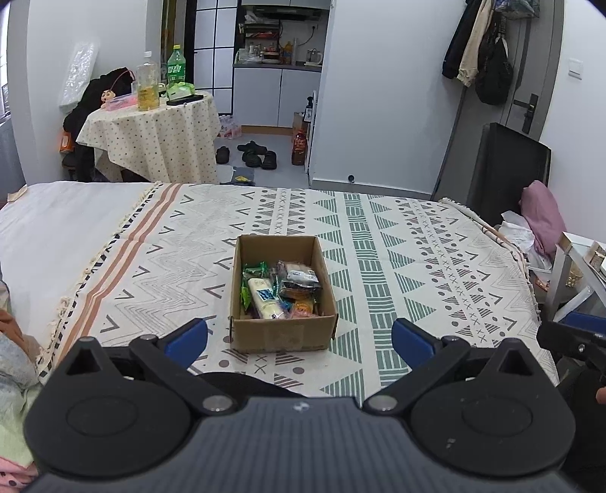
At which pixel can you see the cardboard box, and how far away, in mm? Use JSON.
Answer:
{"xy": [283, 292], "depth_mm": 482}

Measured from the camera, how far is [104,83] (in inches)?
43.30

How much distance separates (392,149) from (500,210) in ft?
3.426

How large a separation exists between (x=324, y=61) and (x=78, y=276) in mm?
1706

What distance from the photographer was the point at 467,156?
1469mm

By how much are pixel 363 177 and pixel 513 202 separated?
3.769 ft

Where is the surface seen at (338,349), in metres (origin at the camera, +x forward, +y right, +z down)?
(0.458, 0.064, 0.166)

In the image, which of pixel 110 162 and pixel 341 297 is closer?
pixel 341 297

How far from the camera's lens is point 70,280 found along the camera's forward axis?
0.495 metres

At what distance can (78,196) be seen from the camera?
0.779 m

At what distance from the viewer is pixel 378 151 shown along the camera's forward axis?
1.759m

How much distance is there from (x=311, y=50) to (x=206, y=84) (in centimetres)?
130.5

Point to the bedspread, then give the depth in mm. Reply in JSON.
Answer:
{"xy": [417, 266], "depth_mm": 654}

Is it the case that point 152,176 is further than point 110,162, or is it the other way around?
point 110,162

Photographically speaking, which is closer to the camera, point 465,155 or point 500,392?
point 500,392

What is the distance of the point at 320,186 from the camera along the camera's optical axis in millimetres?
1901

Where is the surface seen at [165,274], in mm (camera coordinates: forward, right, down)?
(561, -292, 48)

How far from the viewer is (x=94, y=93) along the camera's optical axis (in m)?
1.087
